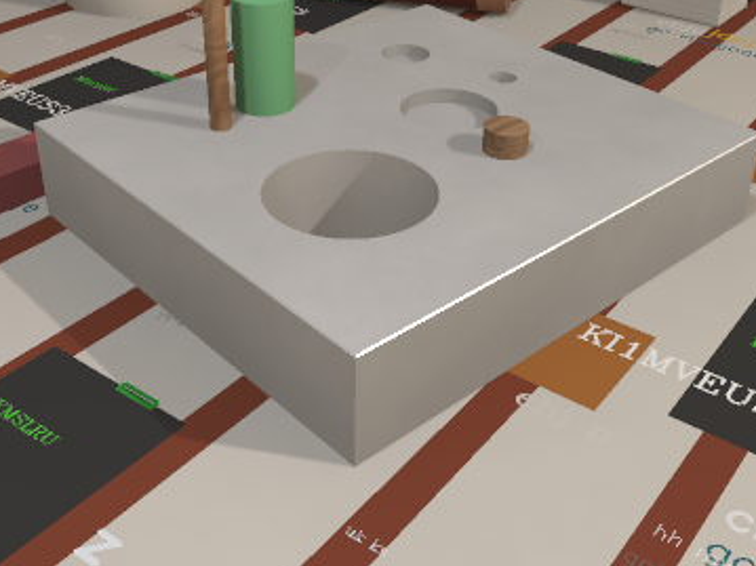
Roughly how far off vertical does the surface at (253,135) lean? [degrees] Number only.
90
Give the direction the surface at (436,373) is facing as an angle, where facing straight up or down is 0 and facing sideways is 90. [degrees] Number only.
90
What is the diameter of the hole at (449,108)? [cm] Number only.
3
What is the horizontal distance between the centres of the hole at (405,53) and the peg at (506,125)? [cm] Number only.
9
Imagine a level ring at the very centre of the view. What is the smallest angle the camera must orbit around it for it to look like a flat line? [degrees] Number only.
35
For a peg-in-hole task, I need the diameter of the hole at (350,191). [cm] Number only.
5
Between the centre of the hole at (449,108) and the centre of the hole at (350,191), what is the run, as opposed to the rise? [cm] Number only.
7
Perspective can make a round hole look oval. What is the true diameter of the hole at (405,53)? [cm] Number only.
2
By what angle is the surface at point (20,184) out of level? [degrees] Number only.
89
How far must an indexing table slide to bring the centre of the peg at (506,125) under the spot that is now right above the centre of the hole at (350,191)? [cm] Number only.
6
